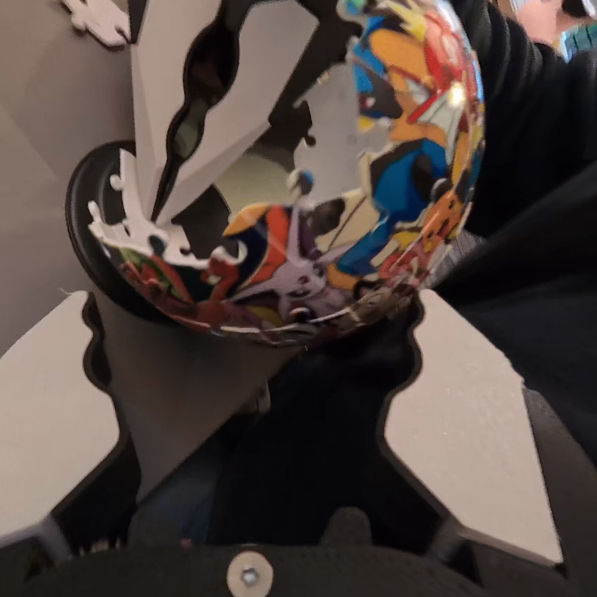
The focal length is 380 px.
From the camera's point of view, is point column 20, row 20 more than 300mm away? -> no
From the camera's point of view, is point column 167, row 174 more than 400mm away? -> no
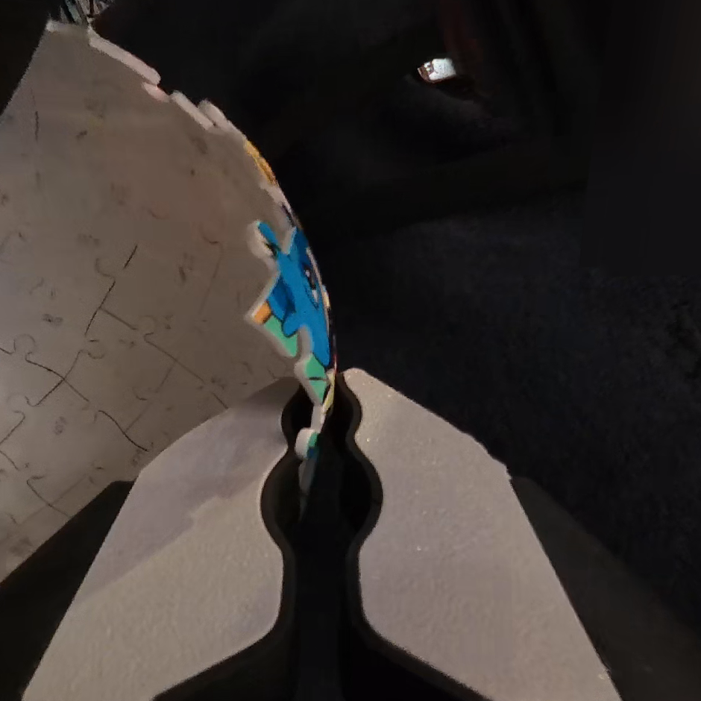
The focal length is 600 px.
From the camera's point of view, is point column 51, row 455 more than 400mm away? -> no
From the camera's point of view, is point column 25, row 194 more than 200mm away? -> no
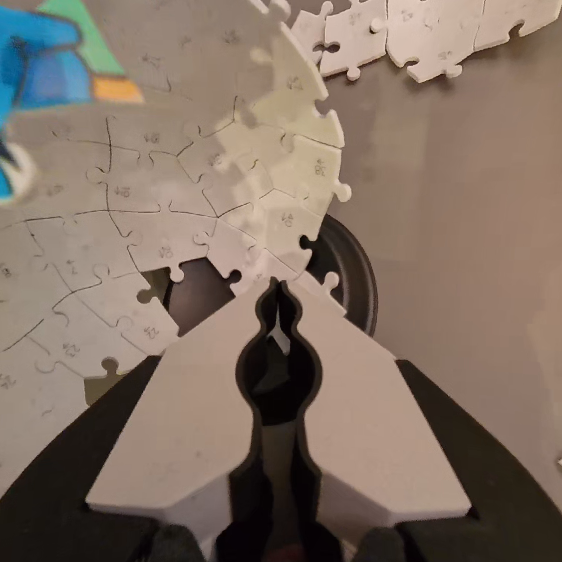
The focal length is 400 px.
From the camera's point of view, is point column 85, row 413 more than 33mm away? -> yes
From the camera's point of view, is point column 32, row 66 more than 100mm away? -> no
